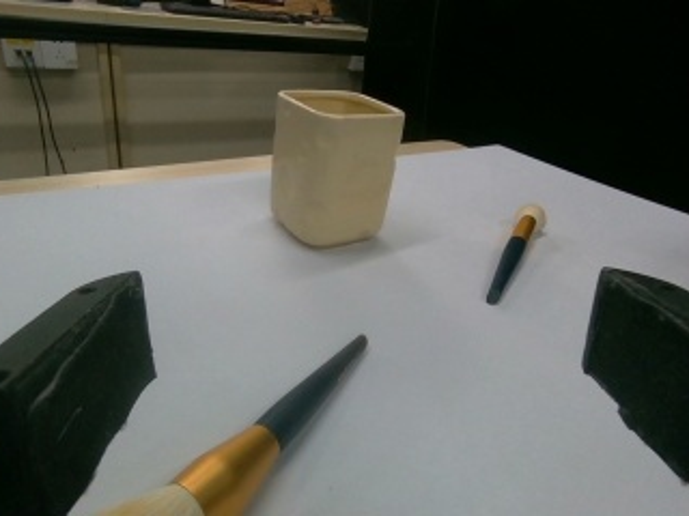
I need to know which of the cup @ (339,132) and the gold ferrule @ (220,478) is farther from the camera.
cup
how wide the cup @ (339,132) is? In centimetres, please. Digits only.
9.7
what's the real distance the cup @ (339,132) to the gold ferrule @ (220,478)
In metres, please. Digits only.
0.237
